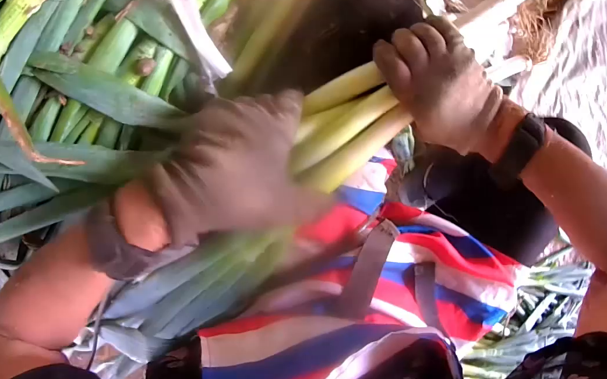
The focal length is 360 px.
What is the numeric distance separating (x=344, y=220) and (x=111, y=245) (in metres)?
0.223

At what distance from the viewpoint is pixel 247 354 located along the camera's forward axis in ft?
0.728

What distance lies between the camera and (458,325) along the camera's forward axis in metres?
0.370

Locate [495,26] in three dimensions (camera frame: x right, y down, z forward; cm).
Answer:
(21.5, -17.8, 32.5)

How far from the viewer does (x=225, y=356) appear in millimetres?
216

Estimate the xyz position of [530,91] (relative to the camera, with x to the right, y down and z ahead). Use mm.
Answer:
(618, -258, 801)

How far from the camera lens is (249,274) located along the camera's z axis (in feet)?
1.006

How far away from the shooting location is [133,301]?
0.308 m

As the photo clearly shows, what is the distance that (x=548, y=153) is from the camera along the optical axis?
266 millimetres

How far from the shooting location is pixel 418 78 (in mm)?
281

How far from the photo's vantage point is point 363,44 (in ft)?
1.062

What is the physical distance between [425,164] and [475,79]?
1.759 ft

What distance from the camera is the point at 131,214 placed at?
8.28 inches

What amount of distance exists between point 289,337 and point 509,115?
0.868ft

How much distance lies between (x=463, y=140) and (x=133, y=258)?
0.284 metres

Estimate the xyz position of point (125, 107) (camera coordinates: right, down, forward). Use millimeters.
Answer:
(-146, -66, 261)
